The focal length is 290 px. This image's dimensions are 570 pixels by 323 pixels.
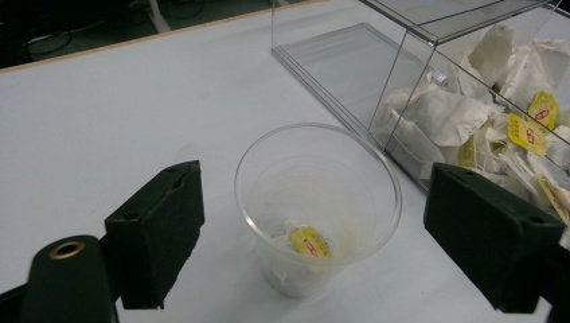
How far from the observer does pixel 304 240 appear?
0.20 meters

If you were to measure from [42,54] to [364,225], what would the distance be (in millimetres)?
1652

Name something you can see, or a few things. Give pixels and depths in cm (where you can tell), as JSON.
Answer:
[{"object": "white table", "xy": [101, 121], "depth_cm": 26.0}, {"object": "clear plastic box", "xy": [430, 74]}]

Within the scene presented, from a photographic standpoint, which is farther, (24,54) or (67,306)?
(24,54)

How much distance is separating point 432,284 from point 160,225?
190mm

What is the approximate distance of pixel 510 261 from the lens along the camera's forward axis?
0.06 metres

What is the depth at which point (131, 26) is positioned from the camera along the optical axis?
1.44 m

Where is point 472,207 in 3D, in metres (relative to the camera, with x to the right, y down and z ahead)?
(0.048, 0.012, 0.074)

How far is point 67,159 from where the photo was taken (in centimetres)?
23.3

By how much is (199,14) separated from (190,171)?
1.75m

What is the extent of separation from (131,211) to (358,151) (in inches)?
4.30

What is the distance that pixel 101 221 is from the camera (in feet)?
0.67

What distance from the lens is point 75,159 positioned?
0.23 metres

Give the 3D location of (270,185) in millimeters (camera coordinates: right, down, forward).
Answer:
(-7, 14, 166)

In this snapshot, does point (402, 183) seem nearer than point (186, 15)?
Yes

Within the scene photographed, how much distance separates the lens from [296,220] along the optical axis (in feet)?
0.70

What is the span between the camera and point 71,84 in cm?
28.8

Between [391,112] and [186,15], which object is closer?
[391,112]
